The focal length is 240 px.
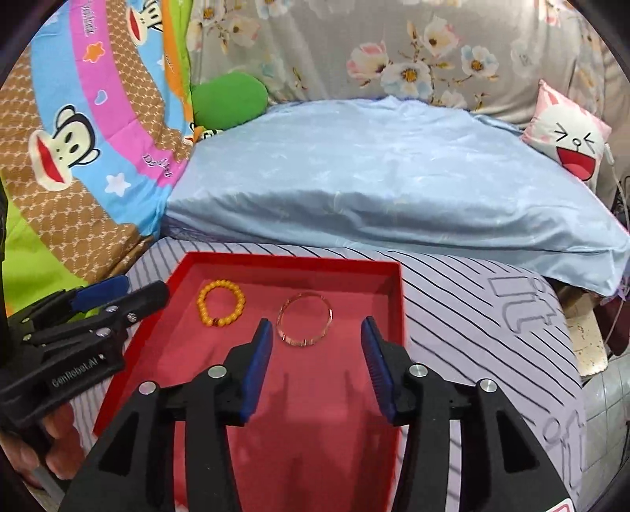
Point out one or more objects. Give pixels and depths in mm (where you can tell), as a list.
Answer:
- blue pillow (394, 177): 367 mm
- clear bangle (304, 322)
- red tray (395, 299)

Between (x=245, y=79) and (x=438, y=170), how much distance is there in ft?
2.998

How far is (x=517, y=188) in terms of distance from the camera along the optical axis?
336 mm

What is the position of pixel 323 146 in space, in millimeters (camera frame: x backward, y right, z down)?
(-497, 15, -264)

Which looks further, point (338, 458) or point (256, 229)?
point (256, 229)

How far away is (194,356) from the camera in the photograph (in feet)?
0.712

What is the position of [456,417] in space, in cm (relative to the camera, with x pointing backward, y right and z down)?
(-6.2, 4.8, 5.2)

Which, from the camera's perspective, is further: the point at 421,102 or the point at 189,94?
the point at 421,102

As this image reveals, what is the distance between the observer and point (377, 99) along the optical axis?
851mm

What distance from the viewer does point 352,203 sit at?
0.350 m

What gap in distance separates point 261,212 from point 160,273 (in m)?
0.193

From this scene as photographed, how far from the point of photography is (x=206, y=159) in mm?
547

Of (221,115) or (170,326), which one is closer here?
(170,326)

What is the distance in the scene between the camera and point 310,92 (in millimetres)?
877

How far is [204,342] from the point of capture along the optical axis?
228 millimetres

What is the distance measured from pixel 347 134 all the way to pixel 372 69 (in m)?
0.521

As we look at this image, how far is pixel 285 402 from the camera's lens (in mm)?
181

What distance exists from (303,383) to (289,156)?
43.1cm
